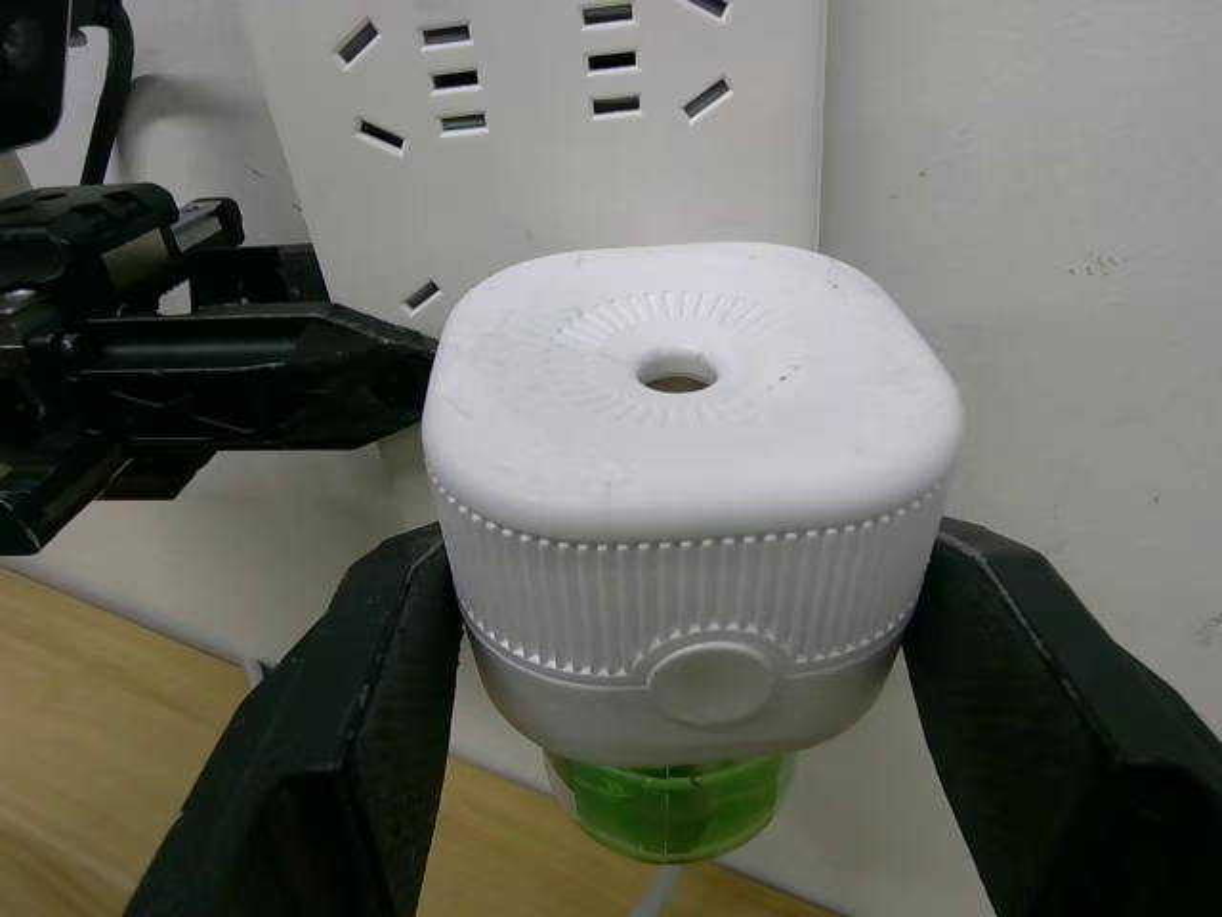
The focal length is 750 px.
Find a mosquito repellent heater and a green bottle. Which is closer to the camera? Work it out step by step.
Mosquito repellent heater: at (684, 476), depth ≈ 6.8 cm
Green bottle: at (667, 805), depth ≈ 10.1 cm
Comparison: 6.8 < 10.1
Answer: mosquito repellent heater
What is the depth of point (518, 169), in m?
0.122
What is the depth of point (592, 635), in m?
0.074
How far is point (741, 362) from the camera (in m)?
0.085
